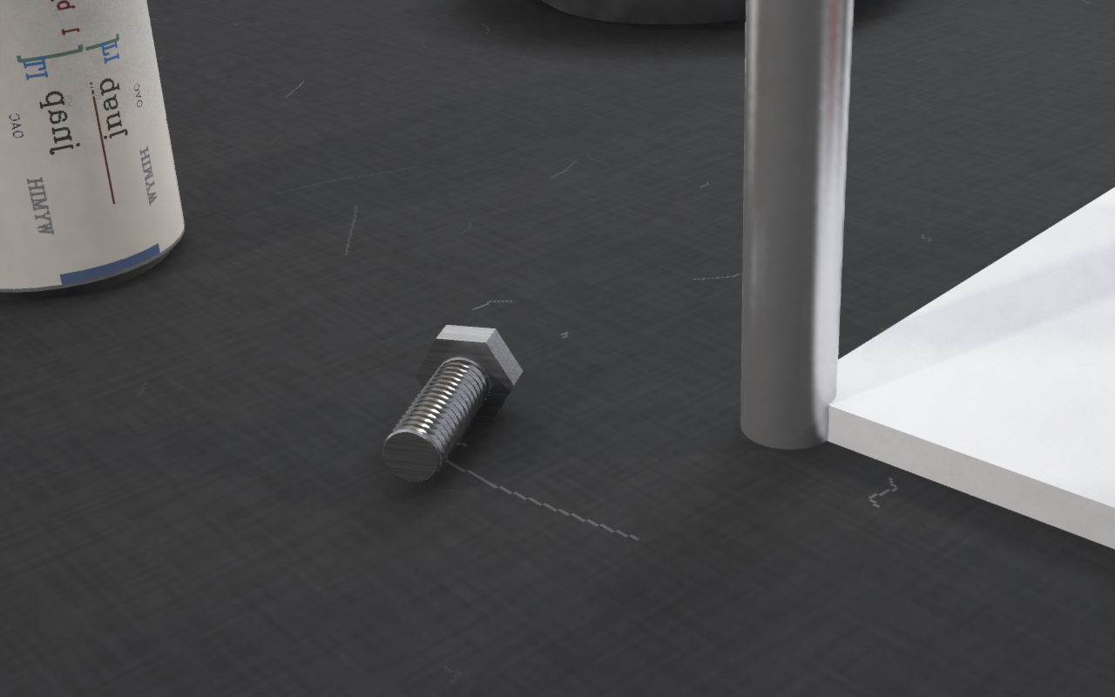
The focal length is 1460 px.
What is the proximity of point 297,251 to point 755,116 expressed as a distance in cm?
17.0

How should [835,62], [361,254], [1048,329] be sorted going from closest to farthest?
[835,62] → [1048,329] → [361,254]

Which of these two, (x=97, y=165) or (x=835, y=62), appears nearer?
(x=835, y=62)

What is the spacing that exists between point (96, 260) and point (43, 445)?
7.9 cm

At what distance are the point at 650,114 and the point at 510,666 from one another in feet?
0.956

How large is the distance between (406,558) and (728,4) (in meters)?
0.375

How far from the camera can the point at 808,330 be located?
278mm

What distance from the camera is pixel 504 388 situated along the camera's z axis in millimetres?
299

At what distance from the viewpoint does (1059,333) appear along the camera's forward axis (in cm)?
31.1

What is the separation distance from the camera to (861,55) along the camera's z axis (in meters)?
0.544

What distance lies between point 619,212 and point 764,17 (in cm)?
15.8

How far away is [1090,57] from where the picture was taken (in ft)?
1.730

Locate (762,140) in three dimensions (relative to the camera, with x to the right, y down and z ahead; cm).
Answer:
(3.7, -3.8, 26.4)

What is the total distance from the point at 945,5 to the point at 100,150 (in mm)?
380

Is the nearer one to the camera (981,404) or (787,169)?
(787,169)

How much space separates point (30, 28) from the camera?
13.43 inches

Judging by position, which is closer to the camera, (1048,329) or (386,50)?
(1048,329)

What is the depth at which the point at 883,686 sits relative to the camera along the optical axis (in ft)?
0.734

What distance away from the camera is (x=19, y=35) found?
341 millimetres

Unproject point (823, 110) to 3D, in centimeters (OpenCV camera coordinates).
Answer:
(4.7, -4.2, 25.9)

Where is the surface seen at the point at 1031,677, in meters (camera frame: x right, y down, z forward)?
(0.073, 0.051, 0.224)

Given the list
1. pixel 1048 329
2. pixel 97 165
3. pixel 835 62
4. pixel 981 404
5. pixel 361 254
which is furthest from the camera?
pixel 361 254

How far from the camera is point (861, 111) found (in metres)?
0.482
